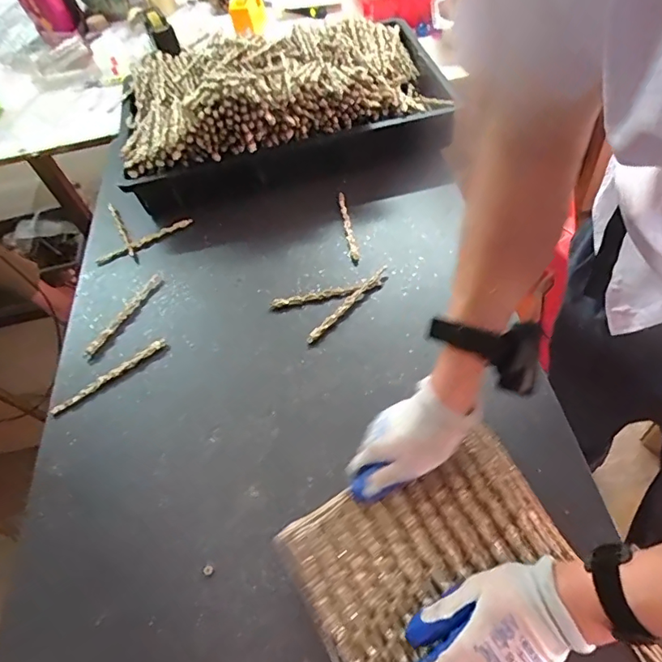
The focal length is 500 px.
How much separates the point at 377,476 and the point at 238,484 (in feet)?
0.57

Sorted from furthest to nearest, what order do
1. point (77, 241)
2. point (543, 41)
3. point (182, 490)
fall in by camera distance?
point (77, 241) → point (182, 490) → point (543, 41)

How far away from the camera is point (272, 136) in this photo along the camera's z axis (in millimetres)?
797

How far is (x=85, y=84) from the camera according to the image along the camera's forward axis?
1184 mm

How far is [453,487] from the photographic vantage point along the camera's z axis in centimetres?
47.0

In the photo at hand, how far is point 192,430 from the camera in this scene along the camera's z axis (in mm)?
608

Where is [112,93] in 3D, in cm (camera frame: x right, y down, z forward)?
(-48.6, -53.1, 118.2)

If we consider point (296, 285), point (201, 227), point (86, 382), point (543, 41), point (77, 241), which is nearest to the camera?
point (543, 41)

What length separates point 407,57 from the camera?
94.8cm

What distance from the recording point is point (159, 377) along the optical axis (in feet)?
2.18

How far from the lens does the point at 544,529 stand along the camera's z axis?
442 millimetres

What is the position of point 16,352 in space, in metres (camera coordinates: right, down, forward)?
(-0.931, 0.068, 1.580)

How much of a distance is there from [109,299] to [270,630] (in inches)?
19.49

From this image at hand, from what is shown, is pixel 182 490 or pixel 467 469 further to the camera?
pixel 182 490

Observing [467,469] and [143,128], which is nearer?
[467,469]

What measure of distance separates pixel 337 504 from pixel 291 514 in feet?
0.27

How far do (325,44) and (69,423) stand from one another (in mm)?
757

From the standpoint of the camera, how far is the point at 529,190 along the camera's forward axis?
41.2 centimetres

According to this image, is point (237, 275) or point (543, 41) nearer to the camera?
point (543, 41)

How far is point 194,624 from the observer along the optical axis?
477mm

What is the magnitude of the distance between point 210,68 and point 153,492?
72.6 centimetres

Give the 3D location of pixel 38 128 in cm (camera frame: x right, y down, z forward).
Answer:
(-58.8, -40.9, 108.0)

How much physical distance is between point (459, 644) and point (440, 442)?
0.16 metres
